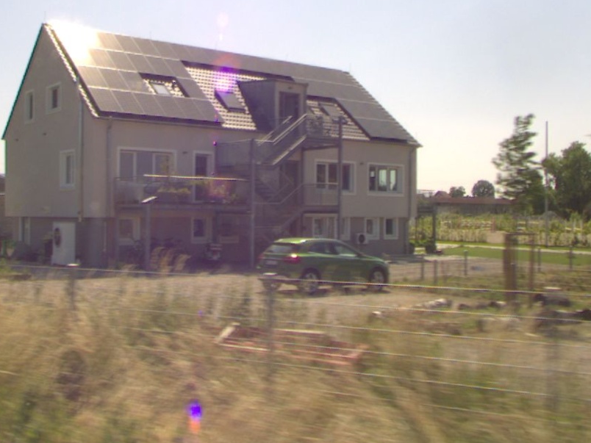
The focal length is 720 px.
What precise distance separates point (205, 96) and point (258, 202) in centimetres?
537

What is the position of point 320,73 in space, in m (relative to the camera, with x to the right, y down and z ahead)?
(1.41, -8.30, 42.31)

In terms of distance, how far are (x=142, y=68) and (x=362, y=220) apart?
13772 mm

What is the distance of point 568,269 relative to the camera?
3345 cm

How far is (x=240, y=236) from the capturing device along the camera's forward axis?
3339 cm

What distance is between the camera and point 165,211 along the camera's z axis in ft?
99.5

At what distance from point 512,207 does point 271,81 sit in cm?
1969

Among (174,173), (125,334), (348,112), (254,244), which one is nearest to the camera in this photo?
(125,334)

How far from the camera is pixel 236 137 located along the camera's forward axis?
32737 millimetres

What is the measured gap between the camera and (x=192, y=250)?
104 feet

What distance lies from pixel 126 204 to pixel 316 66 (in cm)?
1856

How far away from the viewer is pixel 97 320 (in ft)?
26.2

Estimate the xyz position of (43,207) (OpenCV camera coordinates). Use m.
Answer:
(-11.67, -0.59, 32.26)

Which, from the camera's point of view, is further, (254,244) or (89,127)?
(254,244)

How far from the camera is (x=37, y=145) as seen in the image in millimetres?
32787

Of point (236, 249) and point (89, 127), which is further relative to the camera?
point (236, 249)

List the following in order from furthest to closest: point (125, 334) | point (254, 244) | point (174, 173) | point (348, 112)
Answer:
point (348, 112)
point (254, 244)
point (174, 173)
point (125, 334)

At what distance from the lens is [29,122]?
111 feet

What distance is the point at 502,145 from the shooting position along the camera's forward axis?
675 inches

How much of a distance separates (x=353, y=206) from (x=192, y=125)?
10597 mm

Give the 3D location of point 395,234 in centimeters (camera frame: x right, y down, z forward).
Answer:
(533, 69, 4038)

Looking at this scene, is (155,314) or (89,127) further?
(89,127)

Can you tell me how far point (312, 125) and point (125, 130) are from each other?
848 centimetres
